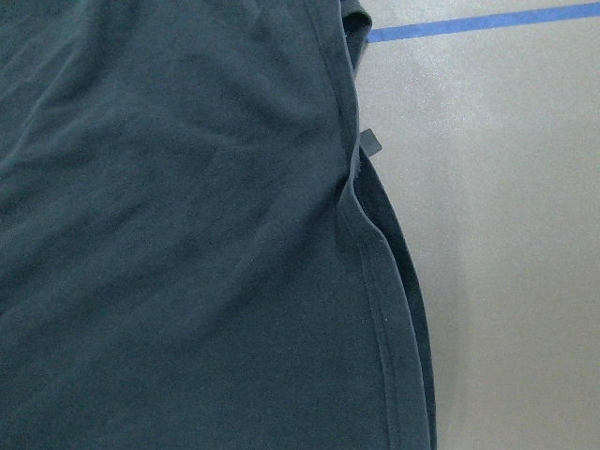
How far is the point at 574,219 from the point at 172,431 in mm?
272

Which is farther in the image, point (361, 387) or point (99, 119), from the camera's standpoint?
point (99, 119)

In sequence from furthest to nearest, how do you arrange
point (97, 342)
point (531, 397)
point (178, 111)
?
1. point (178, 111)
2. point (97, 342)
3. point (531, 397)

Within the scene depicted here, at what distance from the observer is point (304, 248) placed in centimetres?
26.3

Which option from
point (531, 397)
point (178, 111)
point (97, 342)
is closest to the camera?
point (531, 397)

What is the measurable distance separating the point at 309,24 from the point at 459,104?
0.111 m

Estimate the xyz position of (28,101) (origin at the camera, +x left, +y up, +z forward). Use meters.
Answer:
(0.196, 0.088, 0.310)

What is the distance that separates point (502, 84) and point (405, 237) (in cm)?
12.1

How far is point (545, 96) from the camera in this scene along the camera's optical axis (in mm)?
281

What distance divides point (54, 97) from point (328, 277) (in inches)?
9.14

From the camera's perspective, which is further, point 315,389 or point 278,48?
point 278,48

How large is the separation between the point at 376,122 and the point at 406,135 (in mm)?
22

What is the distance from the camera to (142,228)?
0.924ft

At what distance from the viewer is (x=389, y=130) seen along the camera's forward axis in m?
0.289

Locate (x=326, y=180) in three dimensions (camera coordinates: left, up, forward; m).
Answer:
(-0.015, 0.026, 0.262)

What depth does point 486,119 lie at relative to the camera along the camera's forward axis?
28.2cm

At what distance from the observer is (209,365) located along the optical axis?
25.9 cm

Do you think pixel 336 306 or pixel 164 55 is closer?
pixel 336 306

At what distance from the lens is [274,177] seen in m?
0.274

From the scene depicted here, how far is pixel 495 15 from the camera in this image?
296 millimetres

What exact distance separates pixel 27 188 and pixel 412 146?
26.4 centimetres

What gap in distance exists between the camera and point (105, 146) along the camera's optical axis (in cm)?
29.6

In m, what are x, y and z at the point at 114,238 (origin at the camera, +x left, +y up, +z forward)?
(0.121, -0.010, 0.282)
